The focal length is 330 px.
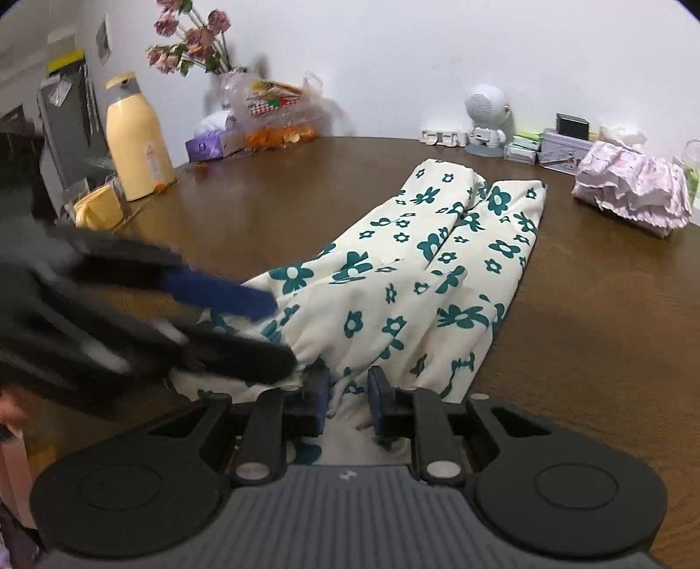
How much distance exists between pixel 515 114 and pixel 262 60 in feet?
2.352

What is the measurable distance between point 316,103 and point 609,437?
825mm

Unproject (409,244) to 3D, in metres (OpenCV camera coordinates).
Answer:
(0.046, -0.044, 0.256)

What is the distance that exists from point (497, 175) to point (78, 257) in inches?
19.63

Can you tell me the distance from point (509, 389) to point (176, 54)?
107.0 centimetres

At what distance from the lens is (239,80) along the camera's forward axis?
2.149 ft

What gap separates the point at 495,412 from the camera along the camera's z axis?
8.0 centimetres

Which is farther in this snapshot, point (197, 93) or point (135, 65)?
point (135, 65)

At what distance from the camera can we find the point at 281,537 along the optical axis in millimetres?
39

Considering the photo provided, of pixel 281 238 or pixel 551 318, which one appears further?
pixel 281 238

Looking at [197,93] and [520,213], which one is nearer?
[520,213]

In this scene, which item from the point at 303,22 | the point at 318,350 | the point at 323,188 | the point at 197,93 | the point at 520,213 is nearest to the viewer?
the point at 318,350

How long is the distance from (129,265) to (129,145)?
0.668 m

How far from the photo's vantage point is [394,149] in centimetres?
58.0

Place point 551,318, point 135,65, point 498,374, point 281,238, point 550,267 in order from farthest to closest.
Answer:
point 135,65, point 281,238, point 550,267, point 551,318, point 498,374

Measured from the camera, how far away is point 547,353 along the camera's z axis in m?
0.181

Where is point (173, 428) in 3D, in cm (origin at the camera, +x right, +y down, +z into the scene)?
(-4.5, 3.3, 7.0)

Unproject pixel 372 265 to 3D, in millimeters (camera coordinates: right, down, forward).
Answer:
(15, -25, 240)

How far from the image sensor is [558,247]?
26.8 cm

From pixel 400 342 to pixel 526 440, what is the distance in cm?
10.9

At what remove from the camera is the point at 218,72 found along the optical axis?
714 millimetres

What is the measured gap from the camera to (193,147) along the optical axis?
0.765 metres

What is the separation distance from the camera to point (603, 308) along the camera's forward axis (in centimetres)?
20.0
